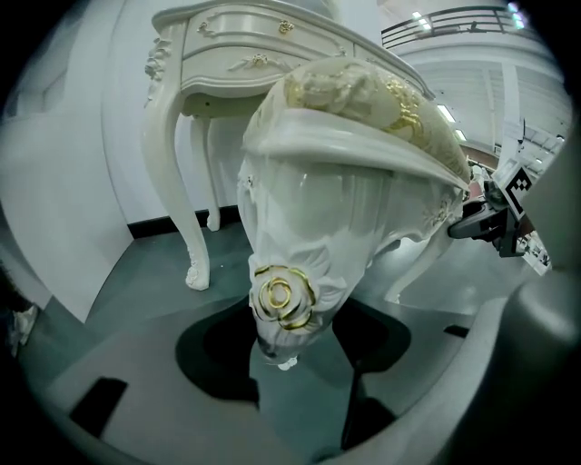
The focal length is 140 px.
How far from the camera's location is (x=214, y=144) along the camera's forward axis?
0.588 meters

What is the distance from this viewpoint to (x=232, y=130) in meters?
0.574

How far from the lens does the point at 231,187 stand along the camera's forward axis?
2.358 feet
